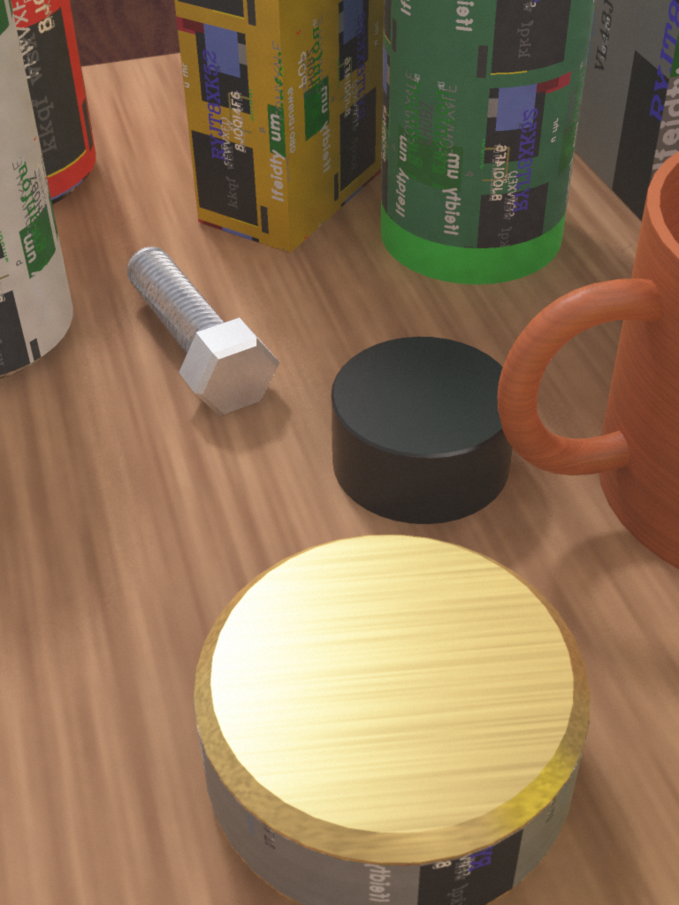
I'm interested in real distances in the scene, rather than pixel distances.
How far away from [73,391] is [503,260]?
152 mm

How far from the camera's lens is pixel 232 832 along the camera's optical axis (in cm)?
25.1

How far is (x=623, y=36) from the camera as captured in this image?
0.426 metres

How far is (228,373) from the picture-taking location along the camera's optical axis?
35.5cm

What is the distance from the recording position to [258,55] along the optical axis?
0.383m

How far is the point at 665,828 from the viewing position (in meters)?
0.264

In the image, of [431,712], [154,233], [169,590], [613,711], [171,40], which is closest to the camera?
[431,712]

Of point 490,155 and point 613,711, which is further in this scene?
point 490,155

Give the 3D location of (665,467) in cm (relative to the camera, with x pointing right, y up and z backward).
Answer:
(8.3, -0.4, -30.4)

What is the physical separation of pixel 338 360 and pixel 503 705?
16.6cm

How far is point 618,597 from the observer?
0.312 m

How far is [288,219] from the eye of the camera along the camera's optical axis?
1.379ft

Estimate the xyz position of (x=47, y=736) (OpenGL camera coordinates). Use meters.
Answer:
(-0.070, -0.068, -0.283)

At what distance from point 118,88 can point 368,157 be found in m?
0.139

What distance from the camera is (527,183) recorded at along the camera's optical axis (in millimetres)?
391

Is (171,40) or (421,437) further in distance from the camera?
(171,40)

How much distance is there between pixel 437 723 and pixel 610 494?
11.6cm
